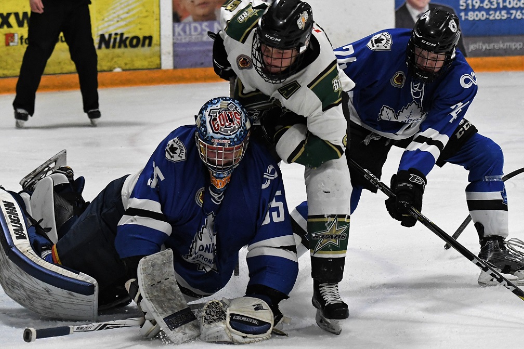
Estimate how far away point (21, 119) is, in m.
14.545
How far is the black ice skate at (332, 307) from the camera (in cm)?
636.0
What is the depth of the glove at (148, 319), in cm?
627.0
